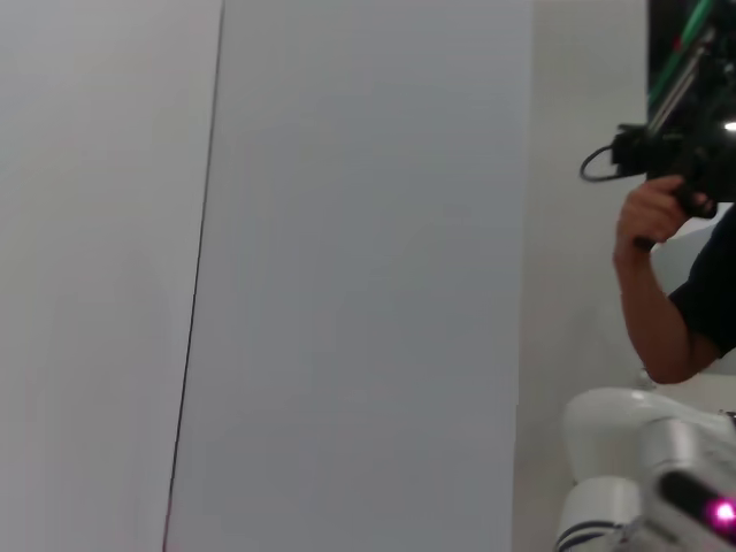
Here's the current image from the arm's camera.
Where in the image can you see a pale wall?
<345, 277>
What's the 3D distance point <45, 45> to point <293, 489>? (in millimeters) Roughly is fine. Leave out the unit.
512
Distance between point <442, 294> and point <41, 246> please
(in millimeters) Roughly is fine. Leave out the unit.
427
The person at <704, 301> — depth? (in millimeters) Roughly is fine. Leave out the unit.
966
